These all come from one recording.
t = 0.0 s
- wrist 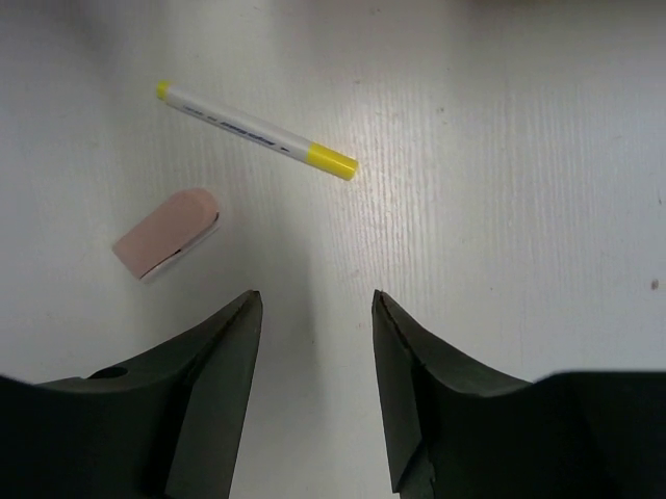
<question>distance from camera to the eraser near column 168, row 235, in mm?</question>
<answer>210mm.</answer>
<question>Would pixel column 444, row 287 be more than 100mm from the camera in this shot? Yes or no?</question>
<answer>Yes.</answer>
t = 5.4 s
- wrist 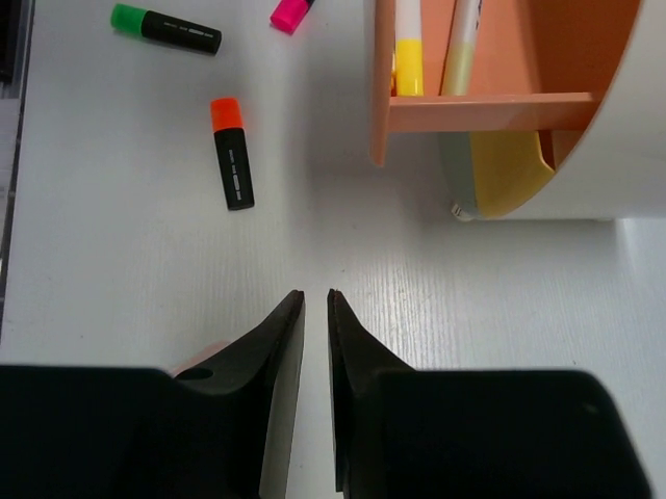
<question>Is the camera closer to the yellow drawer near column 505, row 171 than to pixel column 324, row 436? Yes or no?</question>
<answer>Yes.</answer>
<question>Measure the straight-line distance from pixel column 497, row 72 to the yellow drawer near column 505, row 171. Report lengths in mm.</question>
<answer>57mm.</answer>
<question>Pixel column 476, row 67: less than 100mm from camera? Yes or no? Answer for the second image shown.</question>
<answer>No.</answer>
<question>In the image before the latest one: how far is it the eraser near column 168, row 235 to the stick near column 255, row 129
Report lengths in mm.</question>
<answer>80mm.</answer>
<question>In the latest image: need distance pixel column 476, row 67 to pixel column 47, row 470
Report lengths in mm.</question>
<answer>218mm.</answer>
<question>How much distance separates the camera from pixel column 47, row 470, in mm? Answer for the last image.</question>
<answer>29mm.</answer>
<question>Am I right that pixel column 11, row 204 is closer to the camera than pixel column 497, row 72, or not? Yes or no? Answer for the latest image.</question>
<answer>No.</answer>
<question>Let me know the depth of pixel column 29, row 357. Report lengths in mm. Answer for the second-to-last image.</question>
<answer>249mm.</answer>
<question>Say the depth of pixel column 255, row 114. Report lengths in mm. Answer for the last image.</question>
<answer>387mm.</answer>
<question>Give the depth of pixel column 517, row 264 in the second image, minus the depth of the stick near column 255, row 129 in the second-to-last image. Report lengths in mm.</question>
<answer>123mm.</answer>
